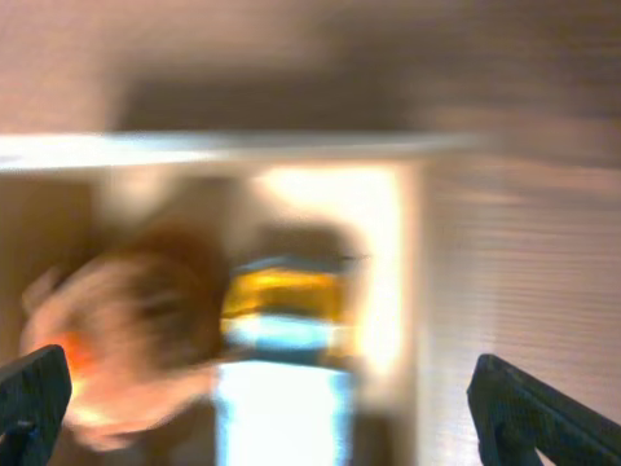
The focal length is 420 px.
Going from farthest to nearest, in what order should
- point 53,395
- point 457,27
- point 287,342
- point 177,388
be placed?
point 457,27, point 287,342, point 177,388, point 53,395

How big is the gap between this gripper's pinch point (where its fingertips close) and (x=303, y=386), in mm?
105

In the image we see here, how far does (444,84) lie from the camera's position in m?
0.240

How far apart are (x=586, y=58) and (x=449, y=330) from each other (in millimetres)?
162

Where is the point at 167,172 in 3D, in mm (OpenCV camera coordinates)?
(-88, -37, 249)

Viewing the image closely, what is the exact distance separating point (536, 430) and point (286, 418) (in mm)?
134

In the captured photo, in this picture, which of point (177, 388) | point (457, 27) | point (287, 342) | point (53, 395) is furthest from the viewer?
point (457, 27)

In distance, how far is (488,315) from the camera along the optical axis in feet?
0.806

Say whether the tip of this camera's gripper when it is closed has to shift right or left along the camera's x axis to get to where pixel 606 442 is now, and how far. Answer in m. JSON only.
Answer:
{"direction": "right", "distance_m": 0.052}

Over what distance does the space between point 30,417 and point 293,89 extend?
0.690 ft

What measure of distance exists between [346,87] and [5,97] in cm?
22.0

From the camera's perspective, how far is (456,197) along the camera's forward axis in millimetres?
243

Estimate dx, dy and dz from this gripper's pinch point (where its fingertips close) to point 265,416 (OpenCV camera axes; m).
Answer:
(-0.011, 0.050, 0.097)

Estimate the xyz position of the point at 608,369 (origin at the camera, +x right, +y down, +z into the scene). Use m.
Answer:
(0.160, 0.074, 0.244)

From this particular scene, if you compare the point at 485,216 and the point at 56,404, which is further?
the point at 485,216

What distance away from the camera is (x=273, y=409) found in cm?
19.1

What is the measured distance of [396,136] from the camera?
0.243 metres

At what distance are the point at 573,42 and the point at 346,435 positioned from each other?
251 millimetres

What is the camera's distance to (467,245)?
244mm

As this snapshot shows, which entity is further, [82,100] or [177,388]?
[82,100]

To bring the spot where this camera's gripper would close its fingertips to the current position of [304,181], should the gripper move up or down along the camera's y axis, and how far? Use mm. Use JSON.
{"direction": "up", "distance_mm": 64}

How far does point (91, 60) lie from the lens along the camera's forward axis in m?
0.249

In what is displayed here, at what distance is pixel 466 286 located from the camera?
0.245m

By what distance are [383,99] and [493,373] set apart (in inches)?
7.21

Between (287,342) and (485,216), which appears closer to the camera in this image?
(287,342)

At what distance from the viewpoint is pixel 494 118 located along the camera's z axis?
23.9 cm

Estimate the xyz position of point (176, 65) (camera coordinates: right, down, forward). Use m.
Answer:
(-0.082, -0.102, 0.247)
